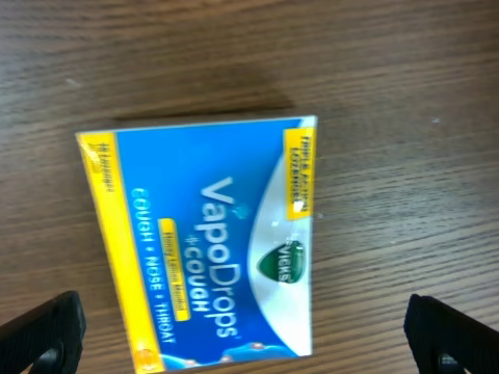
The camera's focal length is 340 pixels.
how much left or right till im lined up with the blue-and-yellow lozenge box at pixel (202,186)
Answer in cm. No need to be exact. 2 left
How far forward of the tool tip is the blue-and-yellow lozenge box, along the tool axis? Answer in cm. No need to be exact. Number only. 3
How much up-down offset separates the blue-and-yellow lozenge box from the TCP's approach line in the tool frame? Answer in cm. No need to be exact. 2 up
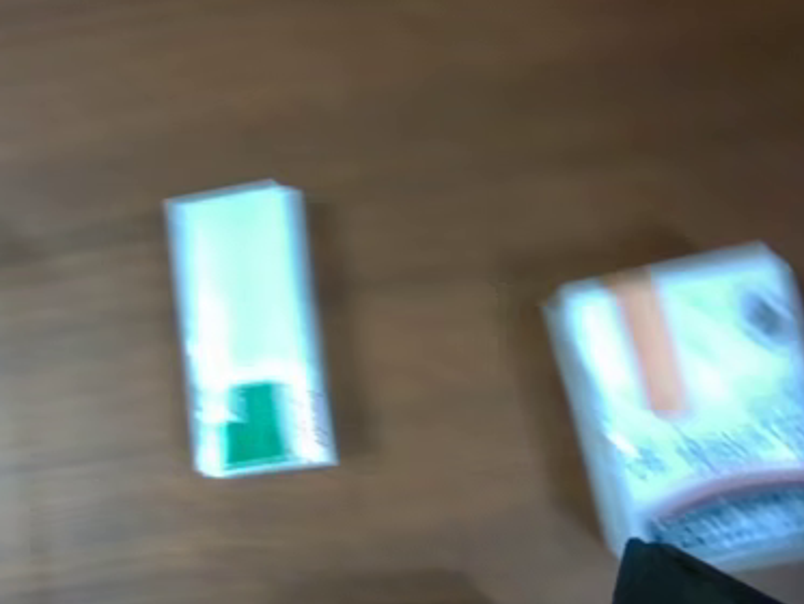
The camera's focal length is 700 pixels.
how much left or right till im lined up with the white-green box at pixel (236,227)
Answer in cm. No need to be exact. 3 left
How far forward of the tool tip is the white-green box at pixel (236,227), along the tool axis? Answer in cm. No need to be exact. Number only. 22
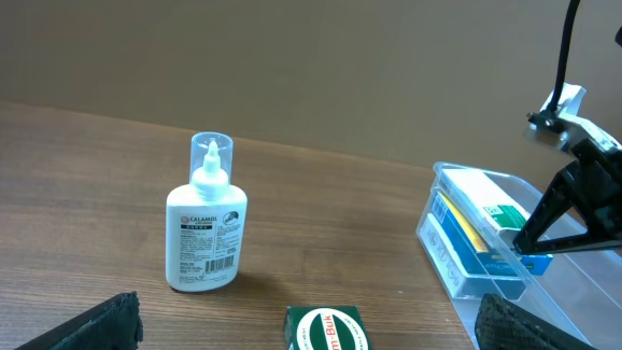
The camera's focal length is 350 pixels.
how much left or right till im lined up with the bottle
Answer in cm. No need to be exact. 8 left
How far forward of the tool tip is the container at pixel (591,295), along the tool axis? Answer in cm. No need to be exact. Number only. 19
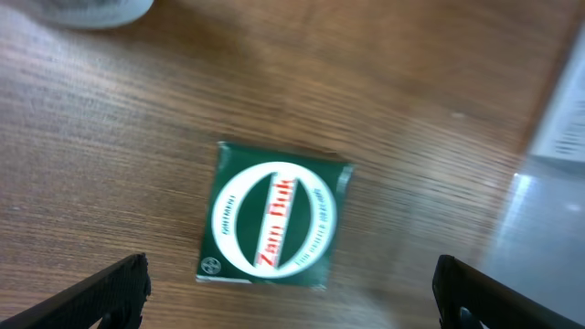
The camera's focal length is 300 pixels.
how much left or right till im lined up with the bottle
Answer in cm. No need to be exact. 10 left
How far forward of the tool tip is the green Zam-Buk box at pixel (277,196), along the tool axis? Answer in cm. No need to be exact. Number only. 5
